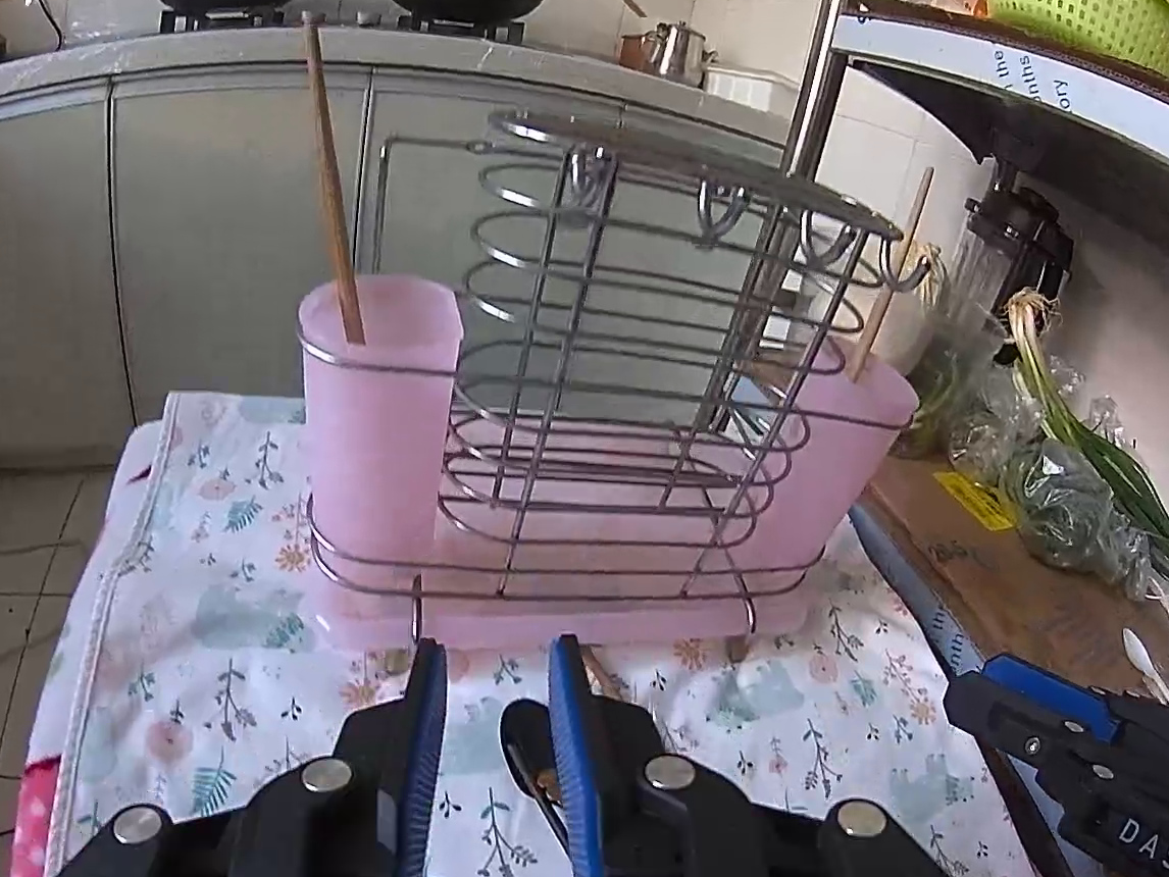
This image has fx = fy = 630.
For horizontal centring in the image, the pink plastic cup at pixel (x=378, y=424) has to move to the right.
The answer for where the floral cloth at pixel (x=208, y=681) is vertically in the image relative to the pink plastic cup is down.
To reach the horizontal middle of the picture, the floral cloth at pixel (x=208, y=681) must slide right.
